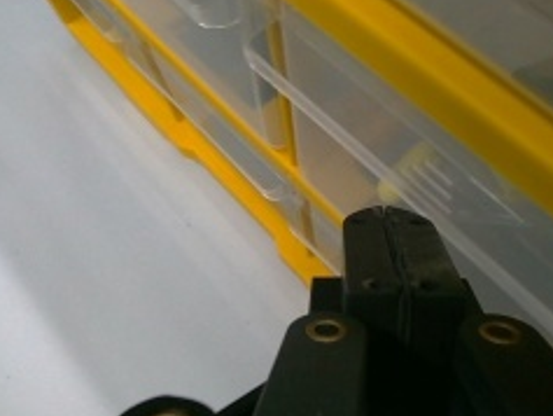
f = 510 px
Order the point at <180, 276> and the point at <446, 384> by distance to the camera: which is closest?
point at <446, 384>

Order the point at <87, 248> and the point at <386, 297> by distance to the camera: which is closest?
point at <386, 297>

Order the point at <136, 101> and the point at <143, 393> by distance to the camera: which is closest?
point at <143, 393>

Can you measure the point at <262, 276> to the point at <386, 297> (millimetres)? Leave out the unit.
223

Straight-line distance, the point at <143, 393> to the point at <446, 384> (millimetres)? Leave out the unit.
233

